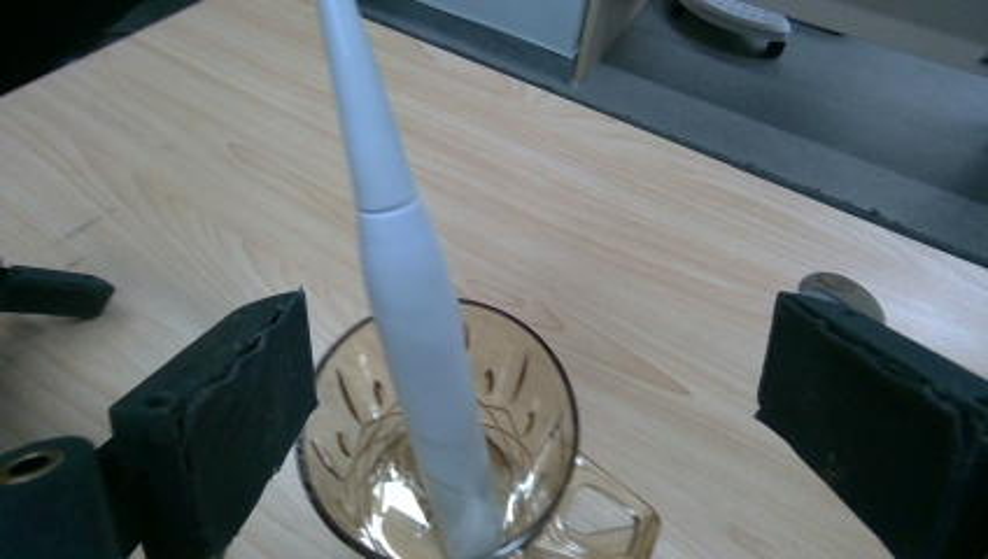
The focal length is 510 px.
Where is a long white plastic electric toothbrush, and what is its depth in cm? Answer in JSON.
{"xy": [406, 276], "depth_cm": 12.0}
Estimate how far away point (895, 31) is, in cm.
100.3
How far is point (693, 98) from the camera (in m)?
1.404
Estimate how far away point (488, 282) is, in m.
0.288
